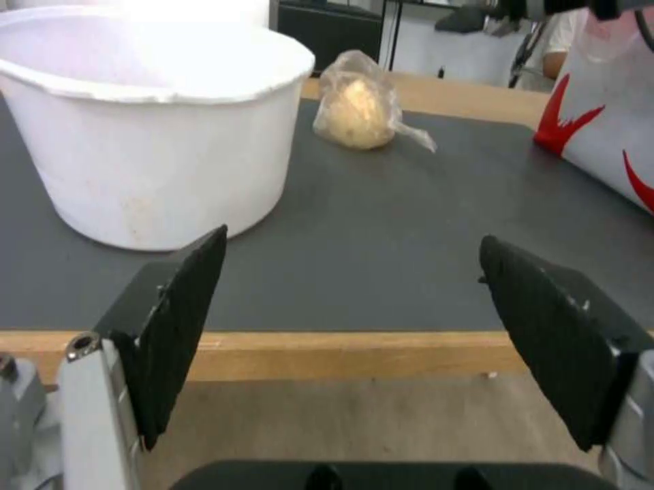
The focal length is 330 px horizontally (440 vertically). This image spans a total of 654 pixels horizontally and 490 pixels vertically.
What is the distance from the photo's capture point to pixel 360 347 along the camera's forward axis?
215mm

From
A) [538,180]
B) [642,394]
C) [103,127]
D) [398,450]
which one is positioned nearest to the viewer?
[642,394]

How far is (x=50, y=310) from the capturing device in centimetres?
19.1

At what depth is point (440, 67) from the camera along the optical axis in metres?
3.078

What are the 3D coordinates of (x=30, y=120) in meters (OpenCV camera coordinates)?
(-0.176, -0.056, 0.193)

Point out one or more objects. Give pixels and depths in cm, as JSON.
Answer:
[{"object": "bowl", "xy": [150, 137], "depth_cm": 18.6}, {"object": "small bag", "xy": [357, 111], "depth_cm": 39.1}]

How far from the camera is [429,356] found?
0.226 meters

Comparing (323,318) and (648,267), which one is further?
(648,267)

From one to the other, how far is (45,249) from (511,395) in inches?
51.80

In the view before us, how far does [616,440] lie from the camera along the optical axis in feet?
0.250

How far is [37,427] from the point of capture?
0.070m

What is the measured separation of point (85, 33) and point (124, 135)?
0.185 metres

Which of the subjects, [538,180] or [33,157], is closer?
[33,157]

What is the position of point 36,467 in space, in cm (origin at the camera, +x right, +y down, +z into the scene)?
(-6.1, 3.5, 6.9)

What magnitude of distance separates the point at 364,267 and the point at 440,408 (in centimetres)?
97.6

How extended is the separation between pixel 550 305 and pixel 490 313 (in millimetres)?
162

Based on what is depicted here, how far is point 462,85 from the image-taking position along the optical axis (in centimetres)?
78.9

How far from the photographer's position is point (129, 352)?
2.95 inches
